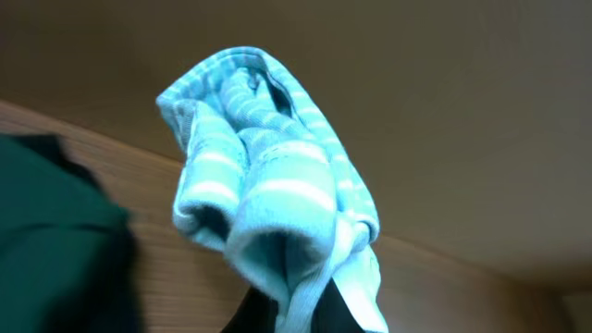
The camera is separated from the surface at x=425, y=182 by 0.39 metres.
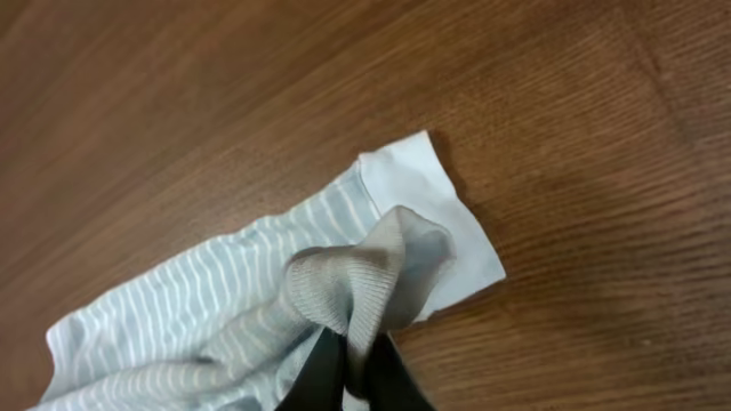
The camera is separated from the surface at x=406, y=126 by 0.17 metres.
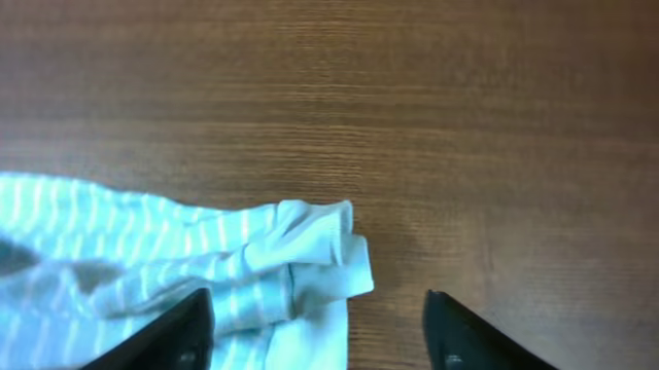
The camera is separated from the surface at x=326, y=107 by 0.18 metres.
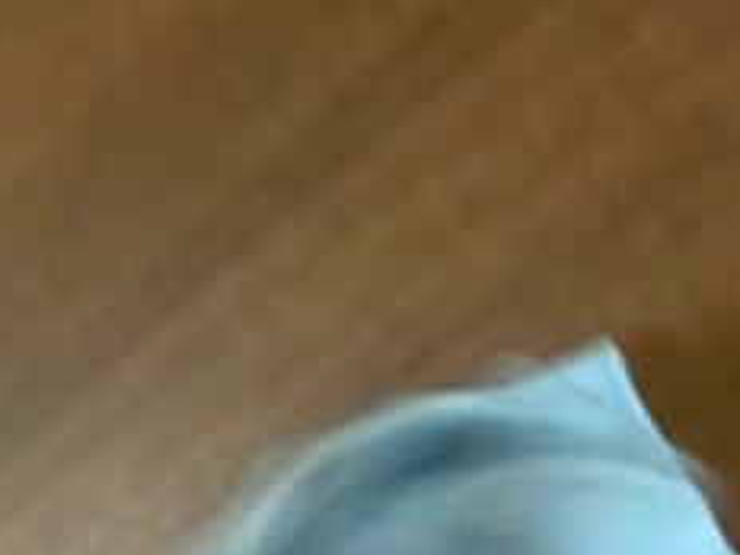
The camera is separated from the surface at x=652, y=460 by 0.15 metres.
